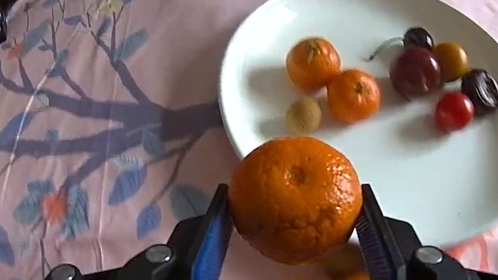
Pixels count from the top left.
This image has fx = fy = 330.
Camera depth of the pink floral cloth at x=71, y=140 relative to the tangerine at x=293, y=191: farther.
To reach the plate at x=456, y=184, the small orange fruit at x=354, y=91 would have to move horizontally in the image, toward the right.
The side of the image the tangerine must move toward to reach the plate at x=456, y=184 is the right.
